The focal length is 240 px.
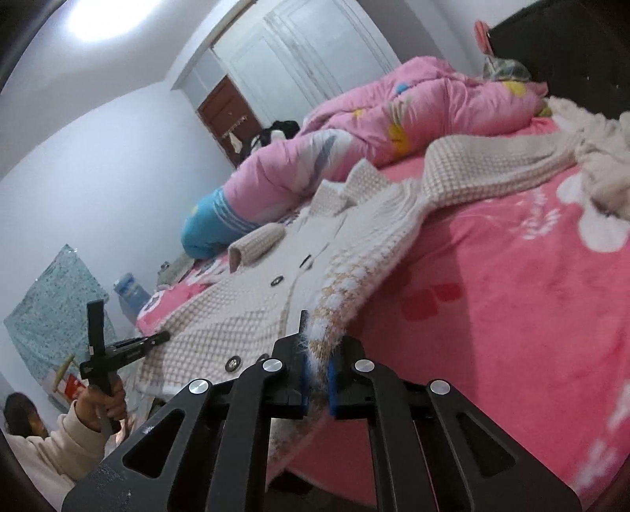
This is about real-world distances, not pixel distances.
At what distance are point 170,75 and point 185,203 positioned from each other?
1965 millimetres

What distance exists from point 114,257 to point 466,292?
2726 millimetres

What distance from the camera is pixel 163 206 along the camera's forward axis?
2.266 metres

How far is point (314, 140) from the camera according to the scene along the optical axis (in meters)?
0.799

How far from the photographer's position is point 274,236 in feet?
2.078

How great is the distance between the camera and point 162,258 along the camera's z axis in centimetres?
221.2

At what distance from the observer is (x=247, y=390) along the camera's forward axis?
0.069 meters

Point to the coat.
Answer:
(276, 299)

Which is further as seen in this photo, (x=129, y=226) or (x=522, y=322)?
(x=129, y=226)

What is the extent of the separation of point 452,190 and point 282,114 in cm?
251.9

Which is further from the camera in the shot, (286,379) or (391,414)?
(286,379)

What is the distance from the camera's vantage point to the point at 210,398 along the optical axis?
0.064m

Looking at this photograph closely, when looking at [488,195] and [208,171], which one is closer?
[488,195]

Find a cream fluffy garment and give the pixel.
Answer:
[603, 158]

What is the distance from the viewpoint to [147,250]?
2.090 meters

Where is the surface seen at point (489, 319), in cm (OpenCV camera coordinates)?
(16.2, 5.8, 18.8)

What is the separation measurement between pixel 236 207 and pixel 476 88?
984 millimetres

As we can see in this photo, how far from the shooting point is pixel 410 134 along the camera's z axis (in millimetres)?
666

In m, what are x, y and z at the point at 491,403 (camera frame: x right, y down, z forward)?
(0.134, 0.113, 0.130)
